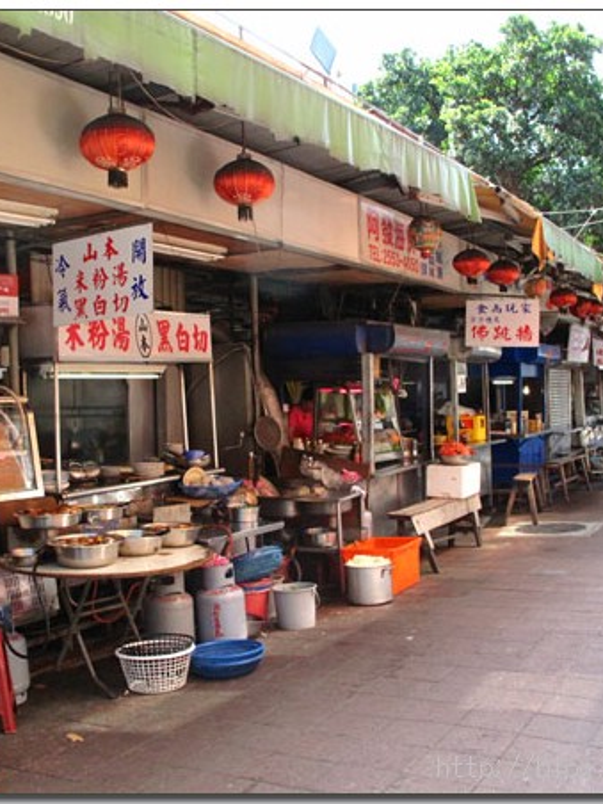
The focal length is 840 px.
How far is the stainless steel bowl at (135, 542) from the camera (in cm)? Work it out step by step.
Edge pixels: (108, 532), (162, 545)
Real size ≈ 35.3 cm
Apparent size = √((162 − 108)² + (545 − 532)²) = 56 px
Distance from the camera = focal length × real size / apparent size = 840 × 35.3 / 56 = 529.5 cm
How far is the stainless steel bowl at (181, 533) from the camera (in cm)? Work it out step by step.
Edge pixels: (163, 535), (198, 535)
Real size ≈ 23.2 cm
Apparent size = 198 − 163 = 35 px
Distance from the camera = focal length × real size / apparent size = 840 × 23.2 / 35 = 556.8 cm
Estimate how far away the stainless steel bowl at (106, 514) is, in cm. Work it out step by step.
Edge pixels: (84, 514), (123, 514)
Real size ≈ 29.1 cm
Apparent size = 123 − 84 = 39 px
Distance from the camera = focal length × real size / apparent size = 840 × 29.1 / 39 = 626.8 cm
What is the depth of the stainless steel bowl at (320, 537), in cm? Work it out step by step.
Edge pixels: (302, 536), (338, 539)
Real size ≈ 34.6 cm
Apparent size = √((338 − 302)² + (539 − 536)²) = 36 px
Distance from the camera = focal length × real size / apparent size = 840 × 34.6 / 36 = 807.3 cm
